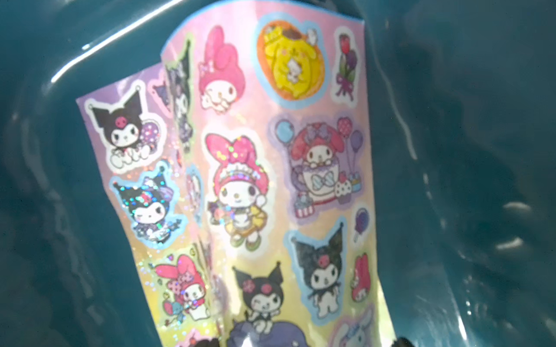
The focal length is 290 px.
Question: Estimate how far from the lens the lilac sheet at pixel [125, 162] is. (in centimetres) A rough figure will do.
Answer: 12 cm

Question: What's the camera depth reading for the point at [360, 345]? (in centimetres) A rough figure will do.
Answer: 9 cm

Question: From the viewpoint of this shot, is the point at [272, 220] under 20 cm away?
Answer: Yep

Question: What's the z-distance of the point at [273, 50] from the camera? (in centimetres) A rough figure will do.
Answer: 8 cm

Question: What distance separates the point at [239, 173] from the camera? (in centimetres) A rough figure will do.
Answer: 8 cm

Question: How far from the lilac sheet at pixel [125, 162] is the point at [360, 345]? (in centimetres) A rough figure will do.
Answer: 10 cm

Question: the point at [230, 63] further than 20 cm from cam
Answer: Nope

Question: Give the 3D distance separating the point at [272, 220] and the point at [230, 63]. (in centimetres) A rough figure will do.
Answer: 4 cm

